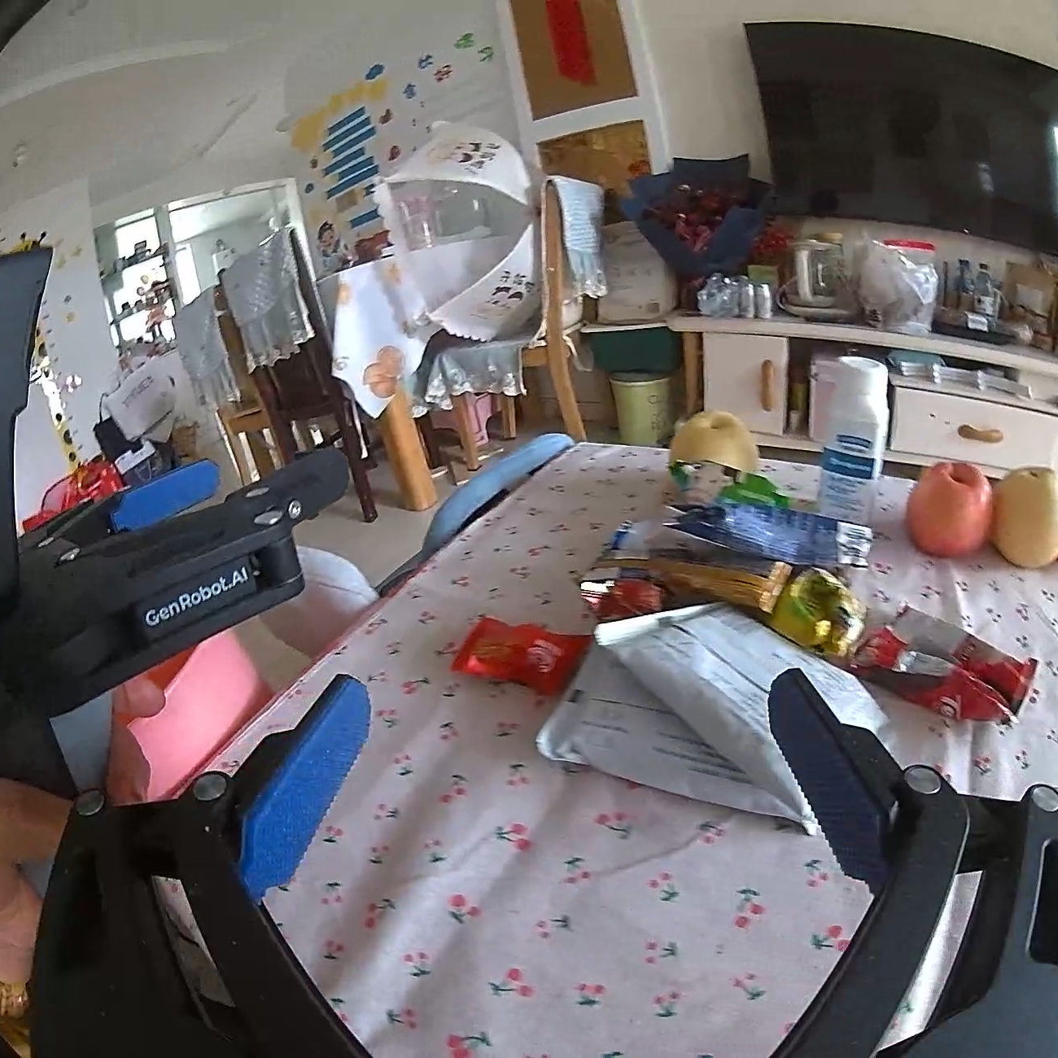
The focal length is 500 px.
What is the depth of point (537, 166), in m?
1.461
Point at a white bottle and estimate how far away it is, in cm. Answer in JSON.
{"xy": [850, 439], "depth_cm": 32.6}
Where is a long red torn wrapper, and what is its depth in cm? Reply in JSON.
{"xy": [951, 675], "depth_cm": 20.1}
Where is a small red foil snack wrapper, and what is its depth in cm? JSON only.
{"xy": [522, 655], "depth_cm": 27.7}
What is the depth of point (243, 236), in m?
3.401
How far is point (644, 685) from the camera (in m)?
0.244
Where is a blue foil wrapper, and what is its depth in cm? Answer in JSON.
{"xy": [773, 530], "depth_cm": 28.1}
